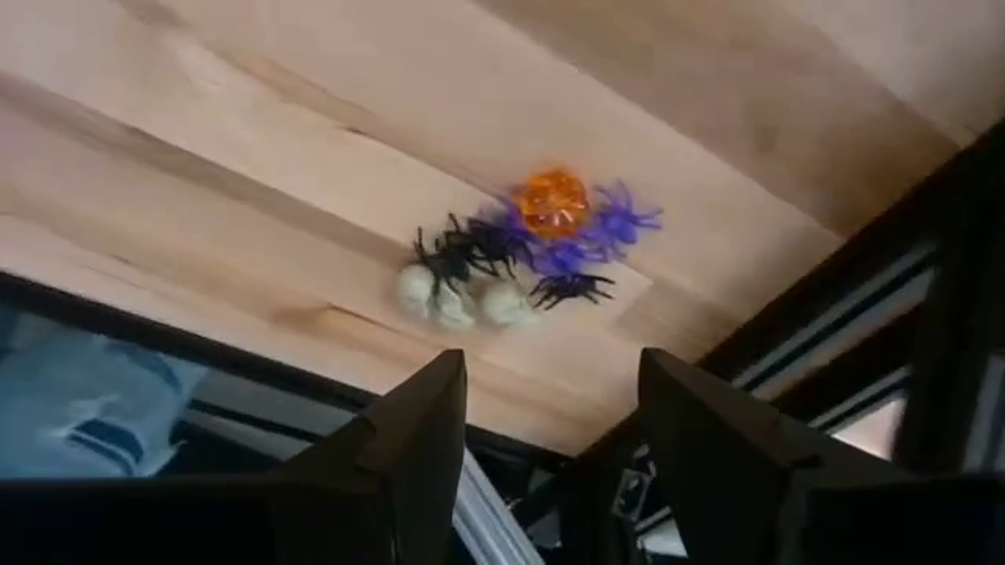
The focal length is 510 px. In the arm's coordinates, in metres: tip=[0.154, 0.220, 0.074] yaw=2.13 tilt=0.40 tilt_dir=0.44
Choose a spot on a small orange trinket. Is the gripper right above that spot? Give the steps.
Small orange trinket: at (550, 198)
Spot straight below the gripper: (558, 172)
Error right in the image ~ -0.002 m
Error up in the image ~ -0.008 m
Image right, in the arm's axes = (cos(yaw), sin(yaw)) = (cos(2.13), sin(2.13)) = (-0.531, 0.848)
Image up, in the arm's axes = (-sin(yaw), cos(yaw)) = (-0.848, -0.531)
Move = error right * image right + error up * image up = -0.002 * (-0.531, 0.848) + (-0.008) * (-0.848, -0.531) = (0.008, 0.003) m
Goal = tip + move = (0.154, 0.220) + (0.008, 0.003) = (0.162, 0.223) m
Length of the move = sqrt(0.008**2 + 0.003**2) = 0.009 m
Lined up (within 0.02 m)? 0.009 < 0.02, so yes
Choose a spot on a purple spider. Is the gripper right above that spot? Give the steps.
Purple spider: at (613, 233)
Spot straight below the gripper: (558, 172)
Error right in the image ~ 0.021 m
Error up in the image ~ -0.024 m
Image right, in the arm's axes = (cos(yaw), sin(yaw)) = (cos(2.13), sin(2.13)) = (-0.531, 0.848)
Image up, in the arm's axes = (-sin(yaw), cos(yaw)) = (-0.848, -0.531)
Move = error right * image right + error up * image up = 0.021 * (-0.531, 0.848) + (-0.024) * (-0.848, -0.531) = (0.009, 0.031) m
Goal = tip + move = (0.154, 0.220) + (0.009, 0.031) = (0.163, 0.251) m
Length of the move = sqrt(0.009**2 + 0.031**2) = 0.032 m
Lined up (within 0.02 m)? 0.032 >= 0.02, so no
